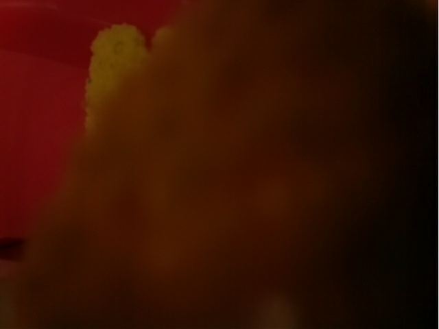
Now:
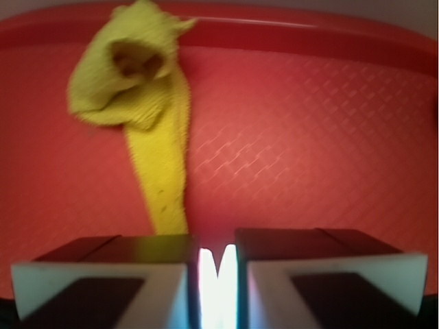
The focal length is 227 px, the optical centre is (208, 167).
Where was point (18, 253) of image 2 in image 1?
out of view
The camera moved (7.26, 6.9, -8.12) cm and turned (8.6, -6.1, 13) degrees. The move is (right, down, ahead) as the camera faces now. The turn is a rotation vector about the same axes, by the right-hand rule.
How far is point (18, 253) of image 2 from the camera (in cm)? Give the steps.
Same point in image 1: out of view, so can't triangulate
Depth by eye ≈ 13.7 cm
